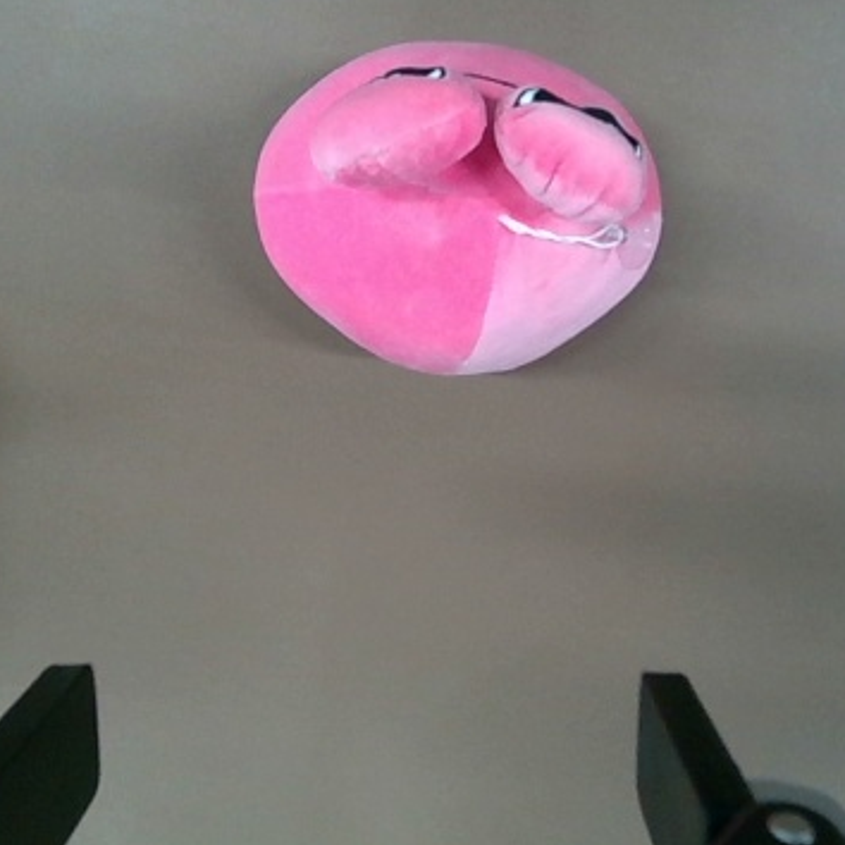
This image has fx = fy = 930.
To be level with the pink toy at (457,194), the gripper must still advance 7.6 inches.
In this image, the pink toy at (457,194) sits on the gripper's right.
